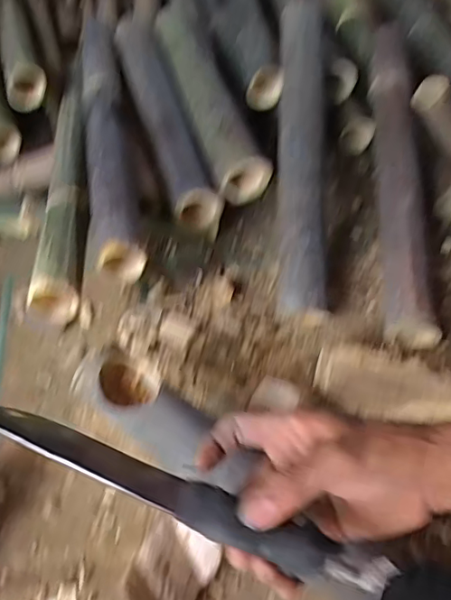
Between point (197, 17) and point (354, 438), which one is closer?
point (354, 438)

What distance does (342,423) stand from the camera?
0.37 m

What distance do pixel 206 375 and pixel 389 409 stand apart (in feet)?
0.75

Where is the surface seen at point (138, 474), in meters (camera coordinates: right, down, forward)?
(-0.058, 0.116, 0.374)

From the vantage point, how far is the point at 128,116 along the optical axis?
86.5 cm

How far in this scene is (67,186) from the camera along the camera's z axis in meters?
0.76

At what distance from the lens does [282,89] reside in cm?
89.3

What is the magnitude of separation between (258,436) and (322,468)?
0.07 metres

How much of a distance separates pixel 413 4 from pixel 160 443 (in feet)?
4.10

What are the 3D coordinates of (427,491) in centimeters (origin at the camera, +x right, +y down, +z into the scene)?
(12.8, 12.1, 35.7)

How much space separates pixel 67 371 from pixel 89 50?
611mm

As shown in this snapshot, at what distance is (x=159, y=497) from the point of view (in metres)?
0.36

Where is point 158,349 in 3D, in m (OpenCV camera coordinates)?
(-0.090, 0.066, 0.745)

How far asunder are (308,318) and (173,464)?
1.076ft

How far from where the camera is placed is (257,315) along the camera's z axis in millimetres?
807

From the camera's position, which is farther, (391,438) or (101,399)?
(101,399)

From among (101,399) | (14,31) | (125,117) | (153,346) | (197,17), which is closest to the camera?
(101,399)

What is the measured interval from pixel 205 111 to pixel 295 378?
1.426 feet

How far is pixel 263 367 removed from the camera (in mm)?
747

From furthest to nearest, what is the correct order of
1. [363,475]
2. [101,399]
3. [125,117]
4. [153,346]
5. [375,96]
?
[375,96], [125,117], [153,346], [101,399], [363,475]

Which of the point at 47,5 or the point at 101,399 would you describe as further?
the point at 47,5

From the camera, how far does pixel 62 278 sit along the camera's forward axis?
656mm

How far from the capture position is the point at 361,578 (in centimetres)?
32.8
